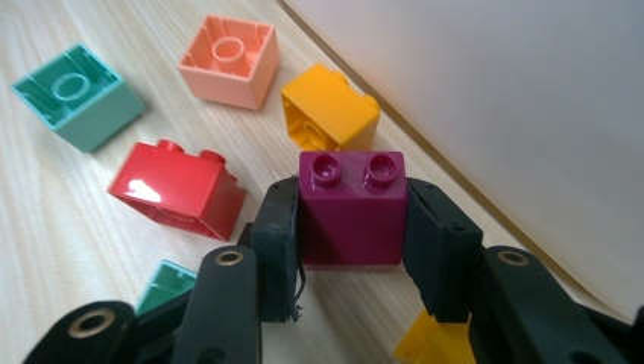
Which one is more in the foreground, the point at 410,90 or the magenta brick at 351,208?
A: the magenta brick at 351,208
B: the point at 410,90
A
Guess how far the yellow brick at 328,114 is from the lens.
A: 11.2 centimetres
B: 5.7 centimetres
C: 4.1 centimetres
D: 8.0 centimetres
A
In this picture, how far from the camera is the point at 553,170?
A: 15.4 centimetres
B: 8.6 centimetres
B
Which one is closer to the lens, the point at 37,316 or the point at 114,28, in this image?
A: the point at 114,28
B: the point at 37,316
B
